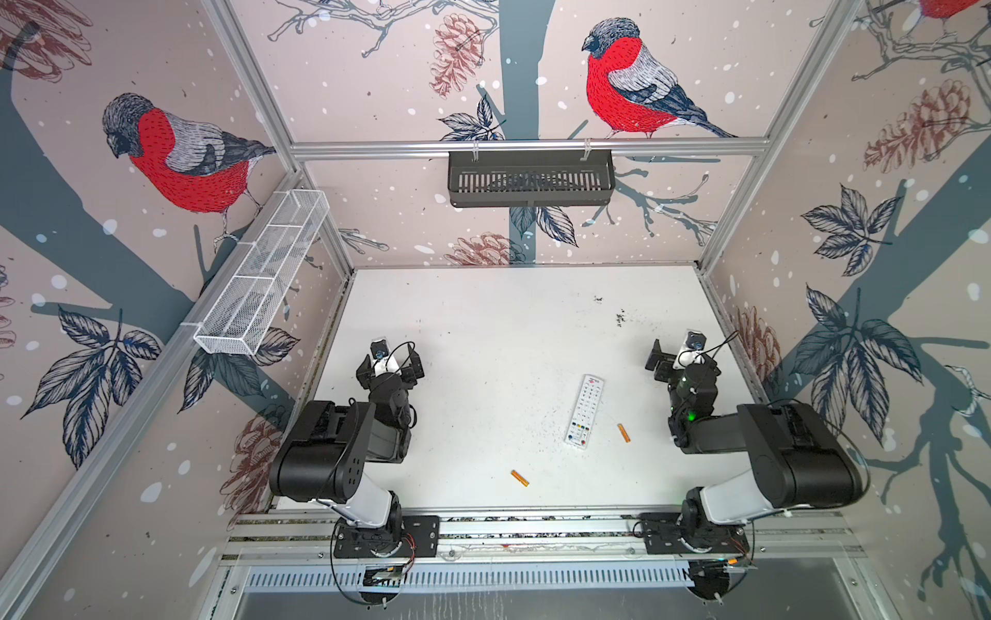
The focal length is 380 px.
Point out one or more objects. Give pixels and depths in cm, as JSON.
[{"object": "orange battery near front rail", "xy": [513, 473], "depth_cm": 82.8}, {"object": "white remote control", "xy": [580, 431], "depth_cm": 87.0}, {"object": "white perforated cable duct", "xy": [661, 575], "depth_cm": 70.3}, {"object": "aluminium front rail", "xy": [251, 537], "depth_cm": 77.2}, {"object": "white wire mesh basket", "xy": [241, 316], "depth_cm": 72.8}]
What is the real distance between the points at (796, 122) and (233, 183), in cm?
128.3
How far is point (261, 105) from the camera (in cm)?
86.5
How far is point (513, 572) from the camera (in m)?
0.714
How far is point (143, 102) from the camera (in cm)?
60.8
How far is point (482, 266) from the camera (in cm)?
129.5
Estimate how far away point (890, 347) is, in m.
0.646
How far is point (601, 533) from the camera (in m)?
0.760
